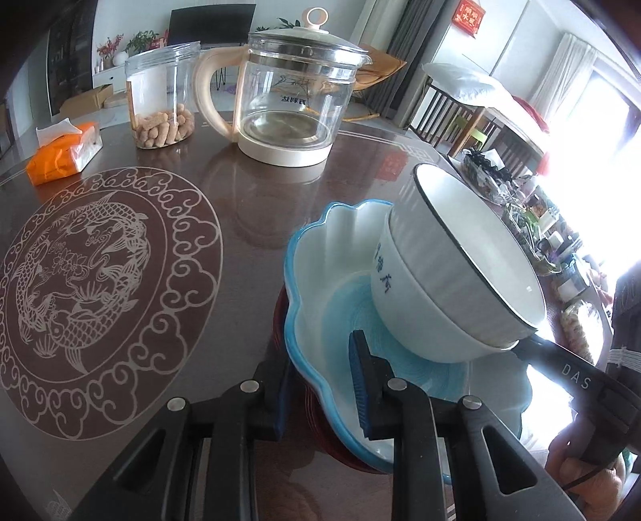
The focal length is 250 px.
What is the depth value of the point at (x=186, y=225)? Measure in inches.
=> The camera is 8.3 inches from the point at (x=186, y=225).
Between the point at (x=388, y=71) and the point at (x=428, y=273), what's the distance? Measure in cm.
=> It's about 205.8 centimeters.
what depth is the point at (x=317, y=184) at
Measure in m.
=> Around 0.295 meters.
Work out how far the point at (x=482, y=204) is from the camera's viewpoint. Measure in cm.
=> About 14.3 centimeters.
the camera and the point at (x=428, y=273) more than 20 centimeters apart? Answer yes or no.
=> No.
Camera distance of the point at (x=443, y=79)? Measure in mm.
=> It's 1093 millimeters away.
